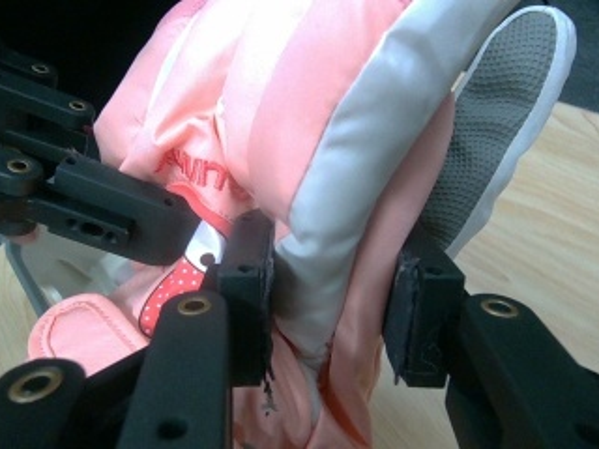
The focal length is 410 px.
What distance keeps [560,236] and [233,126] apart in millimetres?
304

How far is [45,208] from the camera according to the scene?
0.08 meters

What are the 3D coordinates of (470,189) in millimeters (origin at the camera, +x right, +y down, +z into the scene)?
(47, -10, 113)

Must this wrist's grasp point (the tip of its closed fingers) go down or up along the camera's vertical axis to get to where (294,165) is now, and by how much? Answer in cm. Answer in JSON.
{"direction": "up", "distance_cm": 2.0}

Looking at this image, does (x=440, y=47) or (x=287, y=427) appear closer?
(x=440, y=47)

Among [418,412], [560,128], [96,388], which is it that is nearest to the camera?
[96,388]

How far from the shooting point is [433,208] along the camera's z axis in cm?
12.0

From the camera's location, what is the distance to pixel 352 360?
0.09 meters

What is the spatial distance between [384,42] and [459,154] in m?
0.06

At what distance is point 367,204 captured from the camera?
0.08m

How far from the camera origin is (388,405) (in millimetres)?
264

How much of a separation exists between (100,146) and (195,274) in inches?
2.32

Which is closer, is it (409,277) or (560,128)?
(409,277)

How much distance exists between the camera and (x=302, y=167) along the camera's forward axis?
0.08 metres

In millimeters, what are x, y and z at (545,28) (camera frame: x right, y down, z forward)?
(56, -44, 94)

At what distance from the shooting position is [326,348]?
9.3 cm

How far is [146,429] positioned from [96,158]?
10.4 centimetres

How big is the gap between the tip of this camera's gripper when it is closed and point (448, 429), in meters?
0.20

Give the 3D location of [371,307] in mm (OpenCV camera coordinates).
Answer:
(16, 18, 90)

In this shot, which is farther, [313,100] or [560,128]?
[560,128]

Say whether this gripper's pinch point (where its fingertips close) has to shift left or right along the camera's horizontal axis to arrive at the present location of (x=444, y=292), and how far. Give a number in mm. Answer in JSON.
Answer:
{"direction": "right", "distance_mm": 23}

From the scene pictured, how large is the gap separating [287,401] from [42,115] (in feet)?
0.36

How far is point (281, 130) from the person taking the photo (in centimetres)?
7.8

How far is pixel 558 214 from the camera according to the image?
12.52 inches

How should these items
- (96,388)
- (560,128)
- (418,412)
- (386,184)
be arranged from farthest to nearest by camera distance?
(560,128)
(418,412)
(386,184)
(96,388)

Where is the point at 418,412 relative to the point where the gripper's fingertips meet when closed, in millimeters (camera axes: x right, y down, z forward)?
(71, 110, 146)
